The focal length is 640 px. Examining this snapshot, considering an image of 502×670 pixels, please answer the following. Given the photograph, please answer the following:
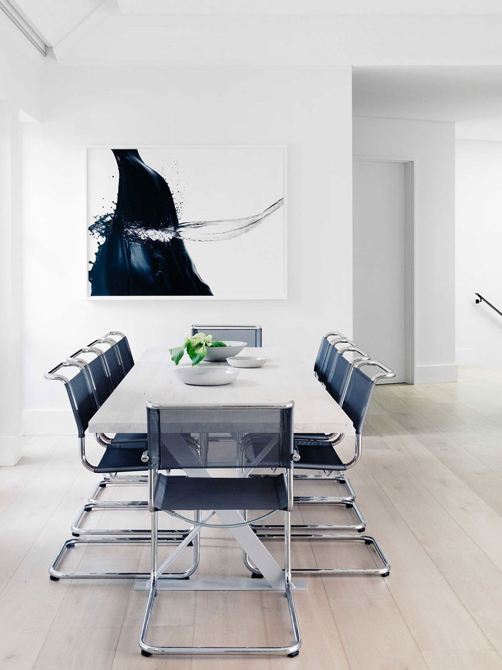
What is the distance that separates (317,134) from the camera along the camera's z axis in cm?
454

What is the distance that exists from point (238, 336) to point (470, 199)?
204 inches

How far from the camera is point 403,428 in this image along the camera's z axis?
4.81 meters

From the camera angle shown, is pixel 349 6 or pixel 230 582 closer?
pixel 230 582

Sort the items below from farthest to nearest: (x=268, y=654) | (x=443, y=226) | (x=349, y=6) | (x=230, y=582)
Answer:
1. (x=443, y=226)
2. (x=349, y=6)
3. (x=230, y=582)
4. (x=268, y=654)

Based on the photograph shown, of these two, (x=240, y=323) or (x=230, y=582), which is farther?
(x=240, y=323)

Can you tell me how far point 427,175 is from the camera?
6.55 meters

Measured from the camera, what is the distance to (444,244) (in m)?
6.62

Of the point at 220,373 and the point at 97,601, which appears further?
the point at 220,373

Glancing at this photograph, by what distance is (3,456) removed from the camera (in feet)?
12.9

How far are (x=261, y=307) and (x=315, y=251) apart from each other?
56cm

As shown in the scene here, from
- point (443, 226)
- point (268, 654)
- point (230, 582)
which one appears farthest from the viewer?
point (443, 226)

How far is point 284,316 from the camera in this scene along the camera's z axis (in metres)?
4.63

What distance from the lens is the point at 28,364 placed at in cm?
459

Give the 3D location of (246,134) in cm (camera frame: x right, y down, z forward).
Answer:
(-3, -142, 452)

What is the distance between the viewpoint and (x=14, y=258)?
405 centimetres

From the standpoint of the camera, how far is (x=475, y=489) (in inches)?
136

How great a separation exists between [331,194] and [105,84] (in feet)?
5.80

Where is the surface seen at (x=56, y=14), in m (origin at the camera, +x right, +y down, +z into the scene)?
(-1.22, -2.00, 3.98)

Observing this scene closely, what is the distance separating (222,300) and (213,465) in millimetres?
2674

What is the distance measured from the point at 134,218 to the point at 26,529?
7.66ft

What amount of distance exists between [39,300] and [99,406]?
202 centimetres

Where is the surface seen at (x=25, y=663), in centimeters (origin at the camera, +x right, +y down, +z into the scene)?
(-67, 97, 189)
